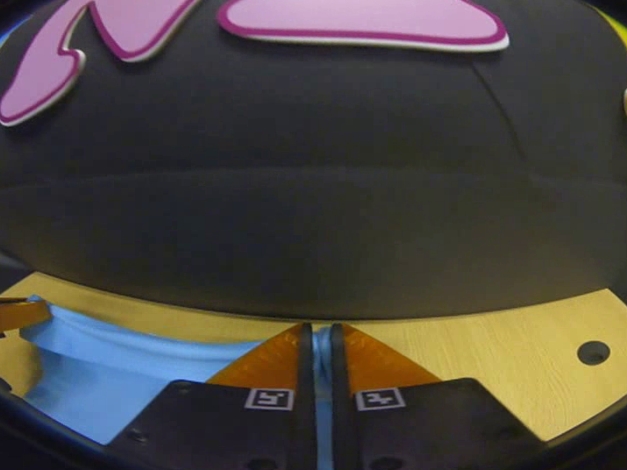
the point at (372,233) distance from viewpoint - 190 mm.
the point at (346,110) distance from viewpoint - 131 mm.
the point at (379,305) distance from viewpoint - 264 mm.
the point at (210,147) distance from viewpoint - 149 mm.
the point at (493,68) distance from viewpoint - 95 mm.
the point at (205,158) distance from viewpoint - 155 mm.
